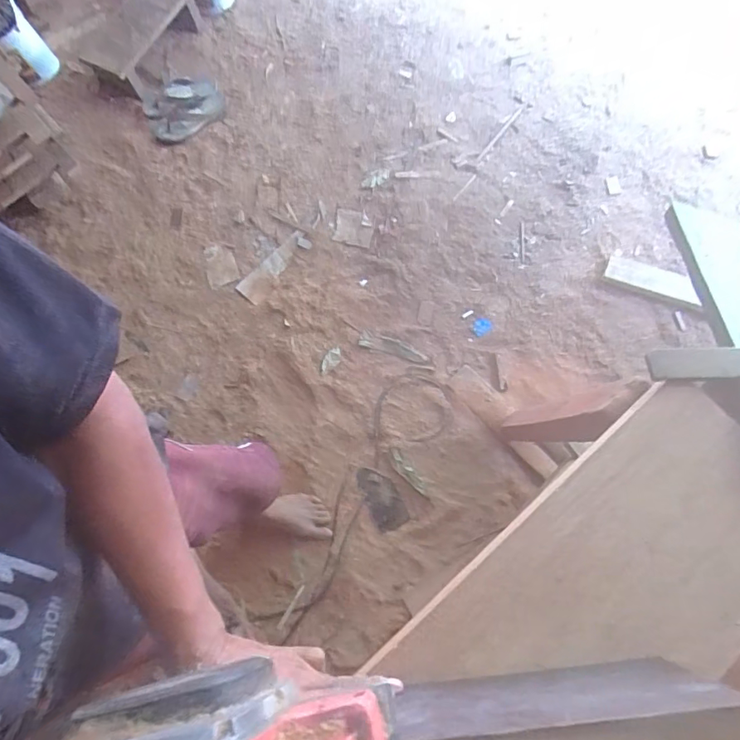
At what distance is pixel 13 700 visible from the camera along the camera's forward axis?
0.899ft

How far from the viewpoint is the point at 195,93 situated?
1.456 m

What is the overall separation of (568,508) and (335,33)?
5.357ft

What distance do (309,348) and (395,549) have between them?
0.575 meters

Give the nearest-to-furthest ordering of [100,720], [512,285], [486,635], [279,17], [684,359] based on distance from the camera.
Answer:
[100,720], [486,635], [684,359], [512,285], [279,17]

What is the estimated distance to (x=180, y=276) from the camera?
1365 millimetres

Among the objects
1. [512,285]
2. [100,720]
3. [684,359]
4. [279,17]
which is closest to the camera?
[100,720]

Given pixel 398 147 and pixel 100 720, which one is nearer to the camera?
pixel 100 720

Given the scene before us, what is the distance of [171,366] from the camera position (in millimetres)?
1332

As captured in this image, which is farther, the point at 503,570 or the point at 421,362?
the point at 421,362

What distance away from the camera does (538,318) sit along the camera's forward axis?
53.89 inches

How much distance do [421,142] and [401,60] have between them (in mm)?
282

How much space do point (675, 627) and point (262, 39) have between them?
6.093 ft

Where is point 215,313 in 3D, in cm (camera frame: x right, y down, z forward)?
(-43.3, -15.9, 133.9)

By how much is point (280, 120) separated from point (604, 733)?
1.624 metres

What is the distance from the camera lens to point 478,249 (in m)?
1.402

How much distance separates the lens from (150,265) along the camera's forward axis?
1.370 metres

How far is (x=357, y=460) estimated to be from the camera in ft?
4.148

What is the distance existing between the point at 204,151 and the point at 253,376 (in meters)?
0.723

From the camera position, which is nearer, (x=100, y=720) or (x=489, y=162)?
(x=100, y=720)

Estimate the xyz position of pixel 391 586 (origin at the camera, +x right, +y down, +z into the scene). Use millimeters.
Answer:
(54, 532, 1173)

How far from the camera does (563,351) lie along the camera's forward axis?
1.353 meters

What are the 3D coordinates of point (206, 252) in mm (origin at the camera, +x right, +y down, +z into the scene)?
(-475, -340, 1386)
